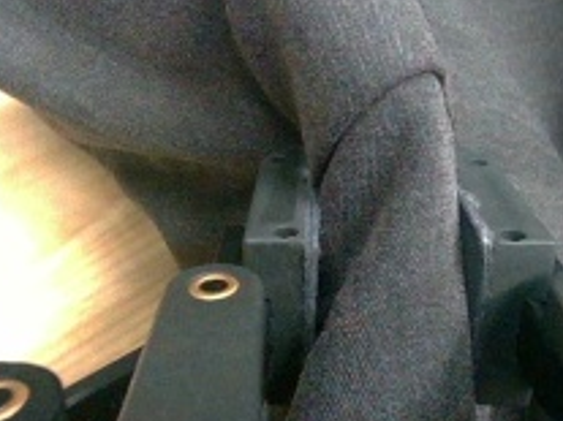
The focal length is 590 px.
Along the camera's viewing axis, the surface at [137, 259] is 6.6 in out.
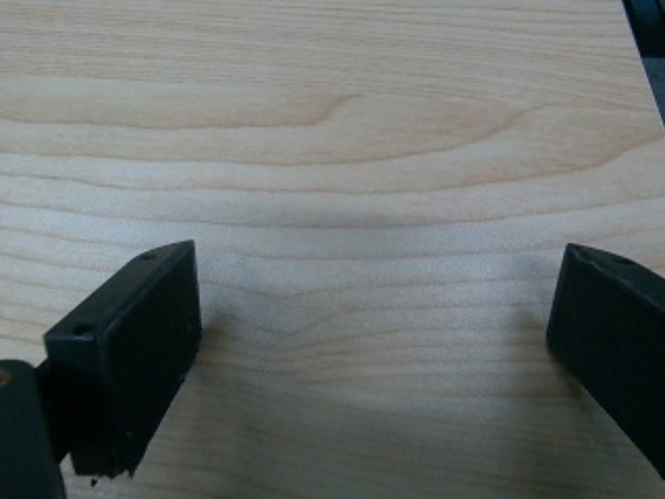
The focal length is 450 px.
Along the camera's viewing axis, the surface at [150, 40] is 5.8 in out.
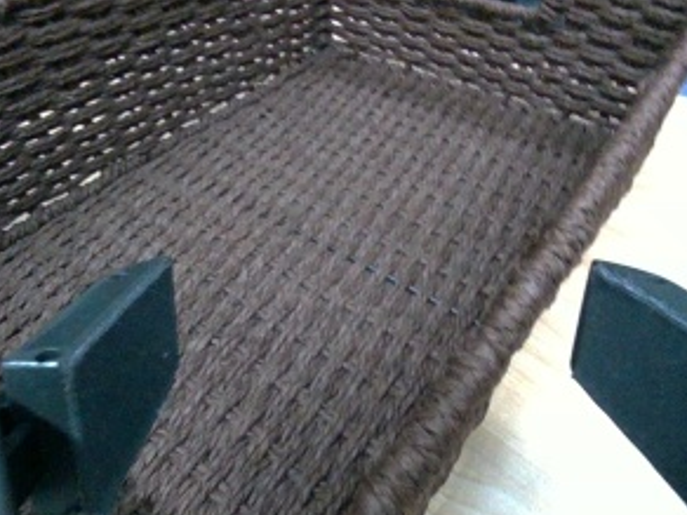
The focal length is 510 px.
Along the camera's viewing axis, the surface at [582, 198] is 5.2 in out.
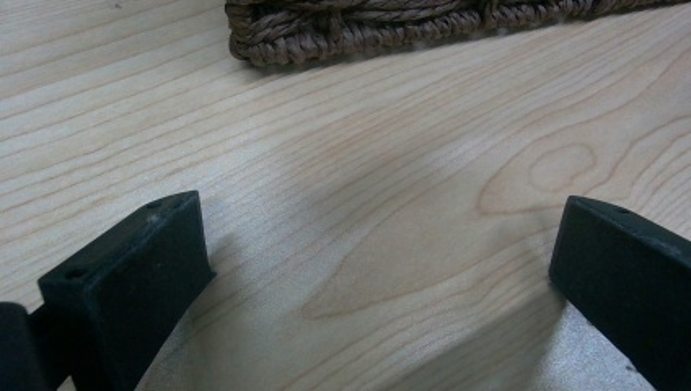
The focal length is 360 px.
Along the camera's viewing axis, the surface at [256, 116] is 4.6 in out.
